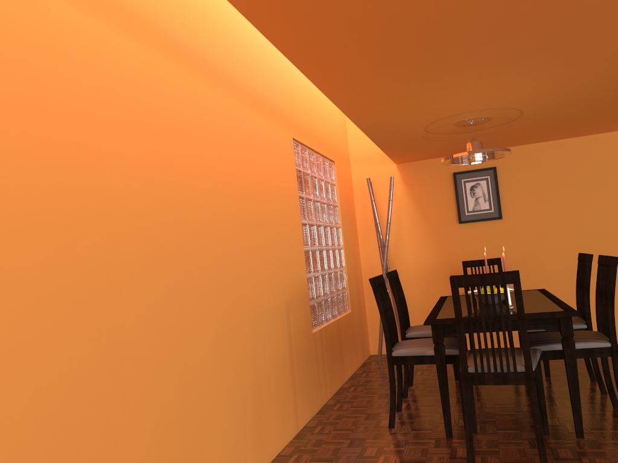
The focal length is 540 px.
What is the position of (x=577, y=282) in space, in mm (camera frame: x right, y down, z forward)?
(1677, 318, 3339)

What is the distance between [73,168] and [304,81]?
2586 millimetres

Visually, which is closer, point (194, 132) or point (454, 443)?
point (194, 132)

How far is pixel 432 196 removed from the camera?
188 inches

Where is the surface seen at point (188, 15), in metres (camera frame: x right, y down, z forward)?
(-0.50, -0.91, 2.24)

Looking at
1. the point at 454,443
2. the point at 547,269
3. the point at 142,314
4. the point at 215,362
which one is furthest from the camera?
the point at 547,269

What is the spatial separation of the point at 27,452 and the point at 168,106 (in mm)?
1251

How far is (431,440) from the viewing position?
258 cm

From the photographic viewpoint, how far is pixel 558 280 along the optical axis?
4.46m

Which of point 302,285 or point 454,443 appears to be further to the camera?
point 302,285

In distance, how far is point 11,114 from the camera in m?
1.30

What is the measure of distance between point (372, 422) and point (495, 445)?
0.73 meters

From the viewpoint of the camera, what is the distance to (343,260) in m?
4.39

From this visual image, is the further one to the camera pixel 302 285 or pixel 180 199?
pixel 302 285

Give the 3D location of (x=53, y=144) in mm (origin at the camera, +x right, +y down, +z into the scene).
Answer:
(-678, -231, 1420)

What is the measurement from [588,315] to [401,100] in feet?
5.40

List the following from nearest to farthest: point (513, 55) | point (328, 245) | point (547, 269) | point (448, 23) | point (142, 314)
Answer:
1. point (142, 314)
2. point (448, 23)
3. point (513, 55)
4. point (328, 245)
5. point (547, 269)

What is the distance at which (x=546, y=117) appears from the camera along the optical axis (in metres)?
3.59

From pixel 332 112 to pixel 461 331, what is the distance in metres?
2.72

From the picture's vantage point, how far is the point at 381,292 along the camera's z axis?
3036 millimetres

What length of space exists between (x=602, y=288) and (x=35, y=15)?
2.72 meters

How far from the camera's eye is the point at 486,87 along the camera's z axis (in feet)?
8.96

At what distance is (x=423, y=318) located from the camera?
4.79 m
